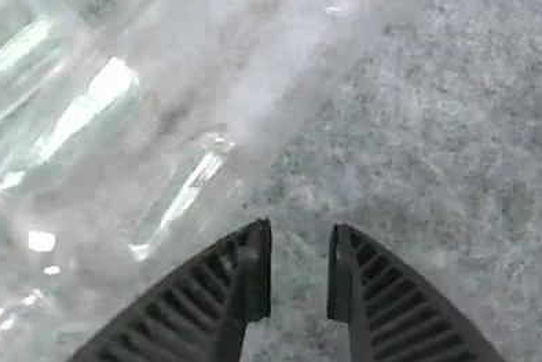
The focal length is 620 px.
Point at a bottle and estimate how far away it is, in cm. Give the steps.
Position in the image: (124, 169)
Edges: (83, 59), (238, 202)
Span in pixels = √((238 - 83)² + (202 - 59)²) = 211 px
Physical span ≈ 4.9 cm
Depth = focal length × physical span / span in pixels = 620 × 4.9 / 211 = 14.4 cm
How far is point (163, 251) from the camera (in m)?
0.14
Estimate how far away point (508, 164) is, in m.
0.14
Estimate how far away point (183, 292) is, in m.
0.11
